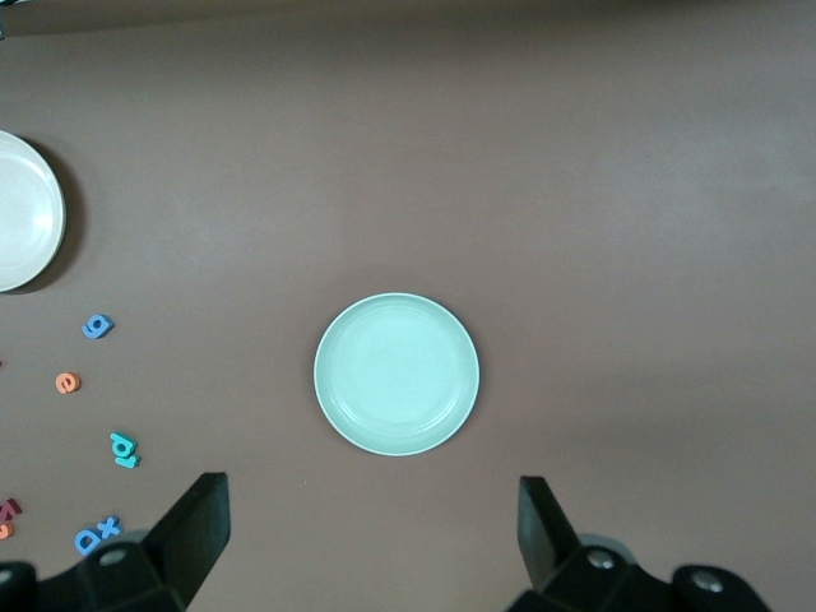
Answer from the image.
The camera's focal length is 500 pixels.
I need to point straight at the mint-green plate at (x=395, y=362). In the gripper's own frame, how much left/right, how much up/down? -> It's 0.4 centimeters to the left and 6.0 centimeters down in the gripper's frame.
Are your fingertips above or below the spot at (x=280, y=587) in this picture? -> The fingertips appear above the spot at (x=280, y=587) in the picture.
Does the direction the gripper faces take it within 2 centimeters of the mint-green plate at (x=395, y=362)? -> no
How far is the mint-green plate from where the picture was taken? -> It's roughly 61.2 centimeters from the lens.
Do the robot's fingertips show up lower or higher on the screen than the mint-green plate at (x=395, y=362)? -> The robot's fingertips are lower in the picture.
